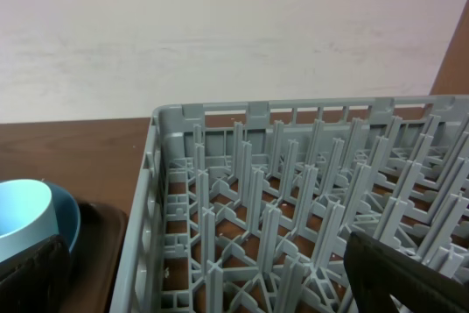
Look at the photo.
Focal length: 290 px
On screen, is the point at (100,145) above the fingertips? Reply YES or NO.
YES.
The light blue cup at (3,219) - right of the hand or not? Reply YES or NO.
NO.
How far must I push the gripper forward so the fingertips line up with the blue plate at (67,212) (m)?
About 0.174 metres.
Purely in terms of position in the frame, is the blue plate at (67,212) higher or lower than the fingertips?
Higher.
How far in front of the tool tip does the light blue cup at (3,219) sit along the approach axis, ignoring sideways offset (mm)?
About 145 millimetres.
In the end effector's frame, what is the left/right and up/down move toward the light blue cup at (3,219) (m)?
Left: 0.189 metres / down: 0.097 metres.
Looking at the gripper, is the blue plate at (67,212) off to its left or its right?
Left.
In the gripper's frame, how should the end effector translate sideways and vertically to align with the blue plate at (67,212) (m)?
Left: 0.142 metres / down: 0.110 metres.
